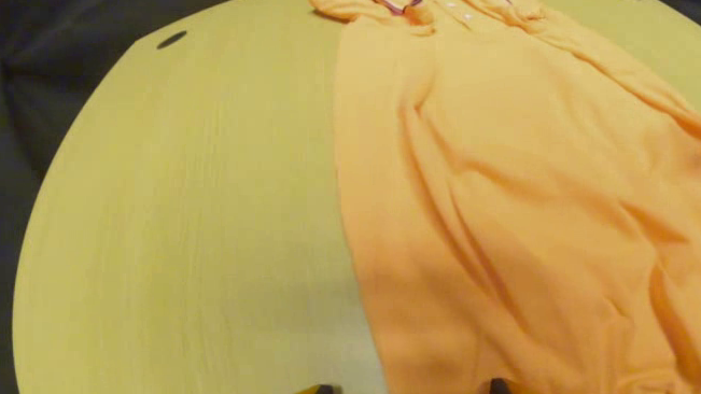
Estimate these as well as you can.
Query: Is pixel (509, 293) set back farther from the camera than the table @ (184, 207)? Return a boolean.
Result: false
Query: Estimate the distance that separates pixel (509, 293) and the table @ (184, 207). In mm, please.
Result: 214mm
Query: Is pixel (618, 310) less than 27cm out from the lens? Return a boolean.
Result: true
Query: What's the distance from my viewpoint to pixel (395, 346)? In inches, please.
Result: 6in
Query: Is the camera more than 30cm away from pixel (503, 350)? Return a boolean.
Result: false
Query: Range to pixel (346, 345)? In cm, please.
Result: 15cm
